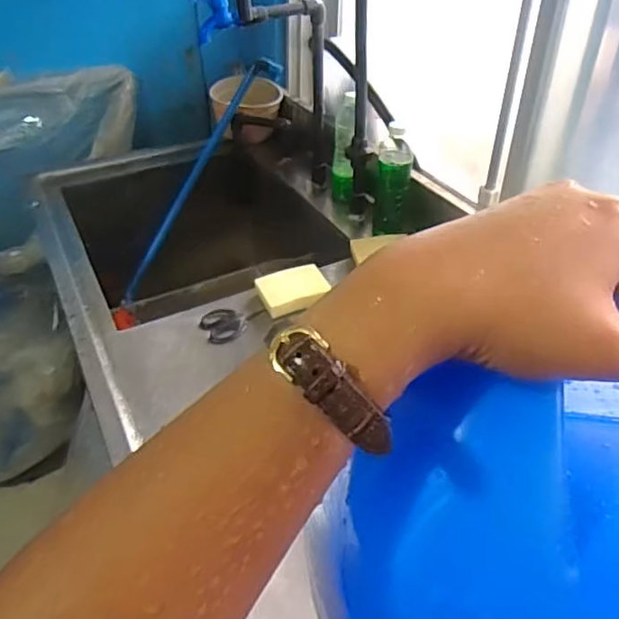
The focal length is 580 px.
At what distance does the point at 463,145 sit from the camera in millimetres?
1057

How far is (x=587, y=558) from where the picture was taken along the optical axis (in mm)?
219

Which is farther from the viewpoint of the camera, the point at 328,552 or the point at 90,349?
the point at 90,349

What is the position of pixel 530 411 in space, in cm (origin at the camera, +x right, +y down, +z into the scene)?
(7.9, 3.5, 21.1)

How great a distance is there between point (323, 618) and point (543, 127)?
76.1cm

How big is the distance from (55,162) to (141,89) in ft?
0.966

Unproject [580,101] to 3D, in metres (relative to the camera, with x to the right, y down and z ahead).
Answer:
(0.376, -0.290, 0.769)

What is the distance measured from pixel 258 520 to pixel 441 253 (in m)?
0.101

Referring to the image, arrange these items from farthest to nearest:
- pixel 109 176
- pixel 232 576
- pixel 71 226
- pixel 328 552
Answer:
pixel 109 176 > pixel 71 226 > pixel 328 552 > pixel 232 576

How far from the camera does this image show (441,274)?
18.9 cm

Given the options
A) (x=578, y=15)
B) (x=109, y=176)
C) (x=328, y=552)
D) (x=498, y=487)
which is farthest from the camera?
(x=109, y=176)

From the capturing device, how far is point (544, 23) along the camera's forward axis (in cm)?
75.7

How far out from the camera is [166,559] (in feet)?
0.556

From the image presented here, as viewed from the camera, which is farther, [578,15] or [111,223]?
[111,223]

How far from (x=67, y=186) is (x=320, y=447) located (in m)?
1.114

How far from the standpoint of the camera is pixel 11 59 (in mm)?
1276

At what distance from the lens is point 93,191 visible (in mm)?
1203

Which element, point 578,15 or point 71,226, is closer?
point 578,15

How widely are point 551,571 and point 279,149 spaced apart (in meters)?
1.144

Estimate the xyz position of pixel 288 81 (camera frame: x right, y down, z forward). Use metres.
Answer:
(-0.050, -0.552, 1.346)

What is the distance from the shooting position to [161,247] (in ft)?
4.272

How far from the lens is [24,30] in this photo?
126.3 cm

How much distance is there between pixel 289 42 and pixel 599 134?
80.6 cm
